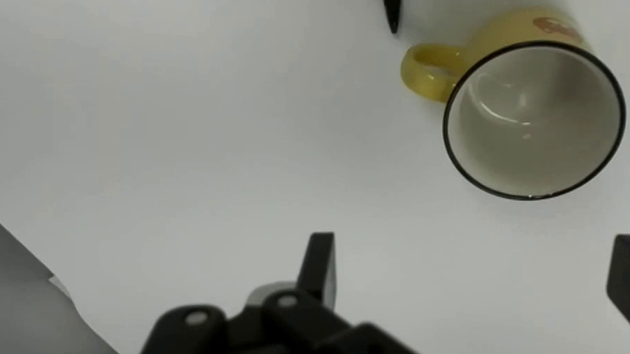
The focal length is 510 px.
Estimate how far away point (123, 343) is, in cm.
64.3
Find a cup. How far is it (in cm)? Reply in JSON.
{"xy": [524, 86], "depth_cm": 35.2}
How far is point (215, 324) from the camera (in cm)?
10.6
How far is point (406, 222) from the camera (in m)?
0.448
